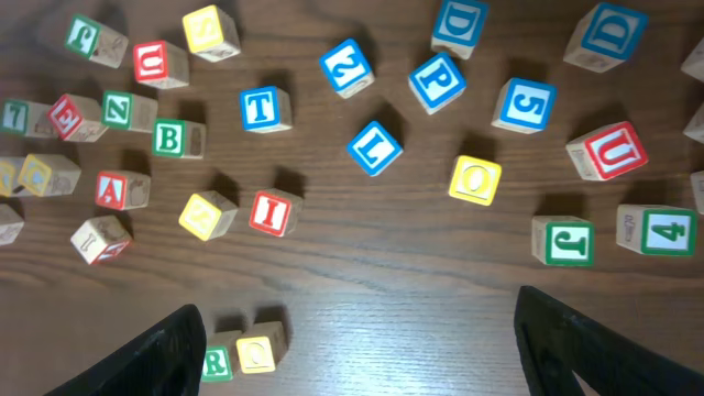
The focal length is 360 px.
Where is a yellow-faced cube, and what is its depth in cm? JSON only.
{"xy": [477, 172], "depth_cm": 24.9}
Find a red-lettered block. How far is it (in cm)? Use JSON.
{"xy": [607, 153], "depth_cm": 23.2}
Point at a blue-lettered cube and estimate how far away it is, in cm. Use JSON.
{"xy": [526, 98], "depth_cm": 23.9}
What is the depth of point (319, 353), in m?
0.315
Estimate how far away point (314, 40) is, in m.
0.294
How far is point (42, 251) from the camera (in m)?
0.365
